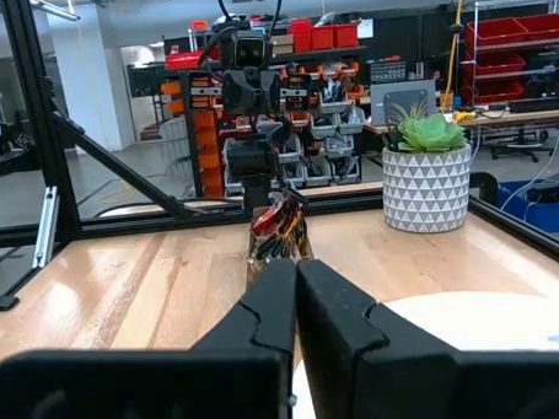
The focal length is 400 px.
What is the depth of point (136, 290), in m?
0.53
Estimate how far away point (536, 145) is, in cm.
382.2
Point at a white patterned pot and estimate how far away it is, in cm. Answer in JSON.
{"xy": [426, 177], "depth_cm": 58.3}
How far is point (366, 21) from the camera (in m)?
4.11
